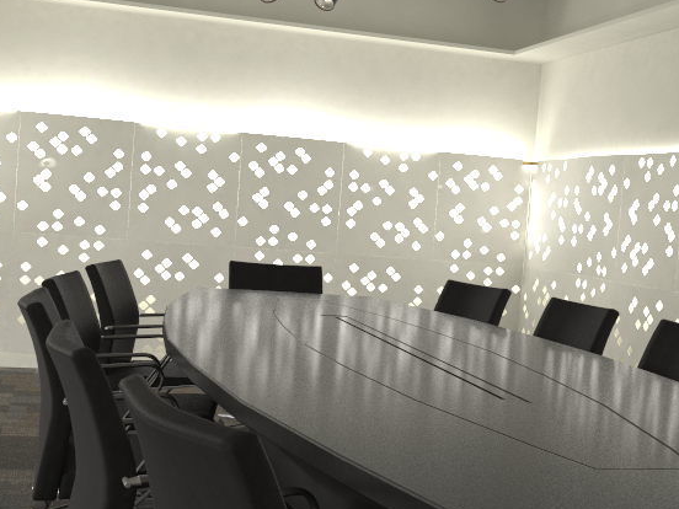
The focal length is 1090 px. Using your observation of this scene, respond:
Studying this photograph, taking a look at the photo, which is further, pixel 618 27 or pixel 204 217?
pixel 204 217

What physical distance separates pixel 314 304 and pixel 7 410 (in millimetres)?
1755

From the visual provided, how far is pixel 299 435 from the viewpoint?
1.72 metres

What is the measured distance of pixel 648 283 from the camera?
5148 millimetres

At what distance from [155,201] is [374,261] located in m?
1.31

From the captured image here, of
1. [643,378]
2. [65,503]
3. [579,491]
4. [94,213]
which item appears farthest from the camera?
[94,213]

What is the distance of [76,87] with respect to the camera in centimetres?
616

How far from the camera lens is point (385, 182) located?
6.60 meters

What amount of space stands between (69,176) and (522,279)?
2736mm

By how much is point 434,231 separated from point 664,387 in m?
4.06

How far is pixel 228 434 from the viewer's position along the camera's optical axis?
48.4 inches

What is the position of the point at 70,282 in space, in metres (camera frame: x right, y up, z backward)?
(-0.82, -0.09, -3.40)

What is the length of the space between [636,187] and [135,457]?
11.4ft

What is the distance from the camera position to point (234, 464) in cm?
121

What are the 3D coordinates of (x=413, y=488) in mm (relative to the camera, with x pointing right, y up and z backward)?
(97, -305, -1413)

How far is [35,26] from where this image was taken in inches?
240

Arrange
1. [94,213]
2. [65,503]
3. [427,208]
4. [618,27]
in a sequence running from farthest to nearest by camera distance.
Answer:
[427,208], [94,213], [618,27], [65,503]

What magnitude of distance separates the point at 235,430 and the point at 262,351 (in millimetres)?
1424

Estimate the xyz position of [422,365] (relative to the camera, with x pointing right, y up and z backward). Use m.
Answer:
(0.20, -0.27, -2.60)

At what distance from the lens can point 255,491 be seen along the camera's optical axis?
1.22 meters

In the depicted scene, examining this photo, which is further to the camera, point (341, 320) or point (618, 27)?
point (618, 27)

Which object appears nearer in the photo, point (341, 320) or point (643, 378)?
point (643, 378)

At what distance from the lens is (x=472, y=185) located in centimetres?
673
